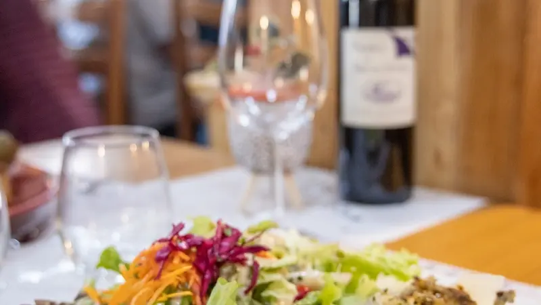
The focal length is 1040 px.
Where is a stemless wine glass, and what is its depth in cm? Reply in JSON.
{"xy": [112, 192], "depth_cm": 78.6}
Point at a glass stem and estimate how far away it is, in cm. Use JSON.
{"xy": [278, 179], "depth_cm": 88.3}
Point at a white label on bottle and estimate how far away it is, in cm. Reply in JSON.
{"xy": [379, 78], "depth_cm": 86.7}
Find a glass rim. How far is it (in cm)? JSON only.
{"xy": [109, 130], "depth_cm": 78.3}
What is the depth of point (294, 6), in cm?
83.8
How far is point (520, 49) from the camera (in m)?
0.887
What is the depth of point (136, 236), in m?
0.747
